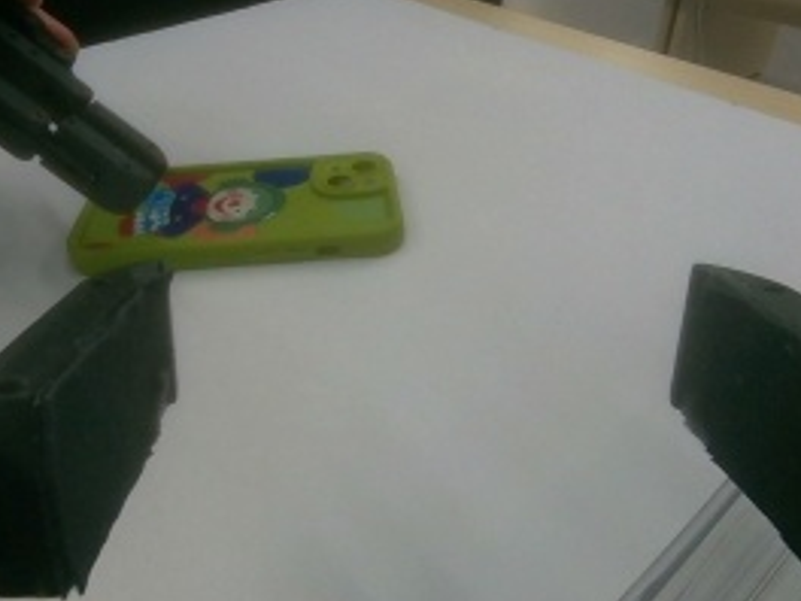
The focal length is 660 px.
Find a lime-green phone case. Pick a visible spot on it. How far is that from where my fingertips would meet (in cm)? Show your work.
Where the fingertips would meet: at (416, 291), depth ≈ 11.2 cm
Lime-green phone case: at (286, 210), depth ≈ 30.8 cm
Ahead = object depth − fingertip depth = 30.8 − 11.2 = 19.6 cm
Right of the fingertips ≈ -4.5 cm
Down from the fingertips ≈ -2.6 cm
Total distance = √(ahead² + right² + down²) = √(19.6² + (-4.5)² + (-2.6)²) = 20.3 cm
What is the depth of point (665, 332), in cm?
24.9
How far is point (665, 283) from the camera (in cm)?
27.2
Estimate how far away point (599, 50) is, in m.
0.542
